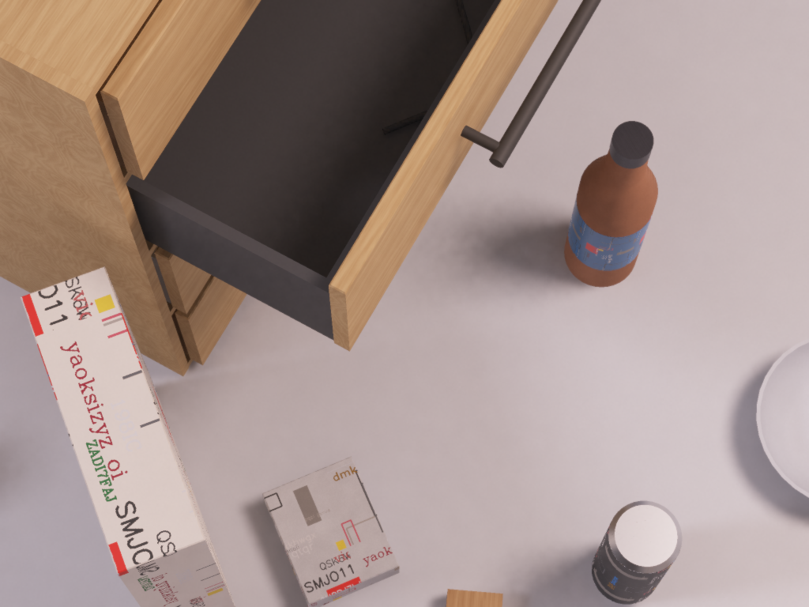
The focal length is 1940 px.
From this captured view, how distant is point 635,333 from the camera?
1.58 meters

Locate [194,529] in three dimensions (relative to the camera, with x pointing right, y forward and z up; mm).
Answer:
(-134, 1236, -145)

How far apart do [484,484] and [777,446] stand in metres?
0.23

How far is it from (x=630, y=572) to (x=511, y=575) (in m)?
0.15

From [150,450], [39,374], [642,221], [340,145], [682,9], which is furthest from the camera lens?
[682,9]

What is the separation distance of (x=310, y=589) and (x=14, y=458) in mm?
264

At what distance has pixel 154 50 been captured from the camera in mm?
1094

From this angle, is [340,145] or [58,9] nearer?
[58,9]

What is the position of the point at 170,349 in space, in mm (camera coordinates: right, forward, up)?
(-182, 1501, -36)

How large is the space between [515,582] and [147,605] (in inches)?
12.31

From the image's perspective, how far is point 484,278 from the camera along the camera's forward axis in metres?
1.59

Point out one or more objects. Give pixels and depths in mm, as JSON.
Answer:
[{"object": "bottle", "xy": [612, 209], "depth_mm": 1445}, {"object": "can", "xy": [636, 552], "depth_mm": 1383}]

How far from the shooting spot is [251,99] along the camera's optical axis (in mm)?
1347

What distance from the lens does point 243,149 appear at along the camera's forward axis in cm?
133.5

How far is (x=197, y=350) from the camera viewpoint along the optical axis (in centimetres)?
151.9

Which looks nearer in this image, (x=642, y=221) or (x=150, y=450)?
(x=150, y=450)

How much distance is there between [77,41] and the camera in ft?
3.54

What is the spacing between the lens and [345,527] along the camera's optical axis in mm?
1495
